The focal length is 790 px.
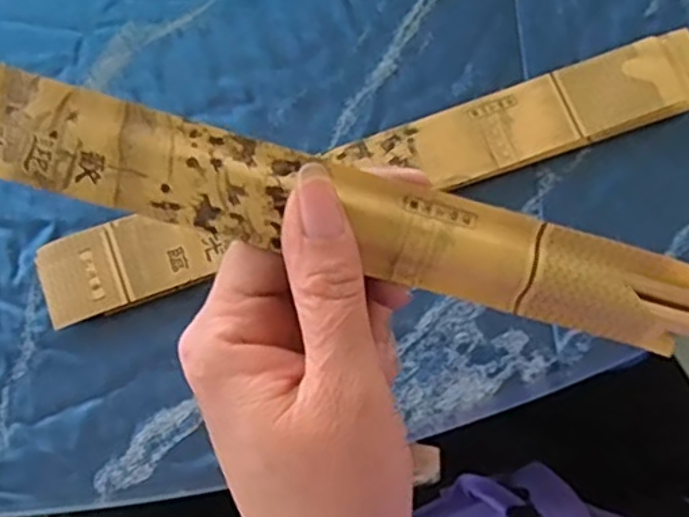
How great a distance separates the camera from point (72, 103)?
8.20 inches

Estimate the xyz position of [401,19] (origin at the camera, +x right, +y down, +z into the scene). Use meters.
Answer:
(0.024, -0.103, 0.338)

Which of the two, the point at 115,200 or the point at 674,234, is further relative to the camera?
the point at 674,234

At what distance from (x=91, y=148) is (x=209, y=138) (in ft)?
0.11

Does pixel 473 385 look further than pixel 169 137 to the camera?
Yes

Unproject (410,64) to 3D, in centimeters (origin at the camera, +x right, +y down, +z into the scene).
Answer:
(2.8, -8.3, 33.5)

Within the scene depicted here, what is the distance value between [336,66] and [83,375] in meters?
0.16

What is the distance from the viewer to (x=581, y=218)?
32.1cm

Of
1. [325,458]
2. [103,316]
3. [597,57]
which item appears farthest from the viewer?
[597,57]

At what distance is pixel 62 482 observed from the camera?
28.9 centimetres

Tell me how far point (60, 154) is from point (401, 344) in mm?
154

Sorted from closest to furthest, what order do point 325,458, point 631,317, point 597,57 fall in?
point 325,458
point 631,317
point 597,57

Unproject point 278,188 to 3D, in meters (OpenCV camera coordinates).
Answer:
(-0.018, -0.019, 0.212)

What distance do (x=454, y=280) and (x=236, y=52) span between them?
16.5 cm

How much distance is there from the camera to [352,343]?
205mm

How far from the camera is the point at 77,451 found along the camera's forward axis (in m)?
0.29

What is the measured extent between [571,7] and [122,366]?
24.2 centimetres

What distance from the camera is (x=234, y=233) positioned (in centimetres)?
21.7

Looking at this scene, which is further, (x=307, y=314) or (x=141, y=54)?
(x=141, y=54)

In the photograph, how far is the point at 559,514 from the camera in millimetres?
408

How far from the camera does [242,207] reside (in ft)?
0.70

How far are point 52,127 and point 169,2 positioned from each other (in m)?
0.15

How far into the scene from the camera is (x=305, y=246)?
20.6 centimetres
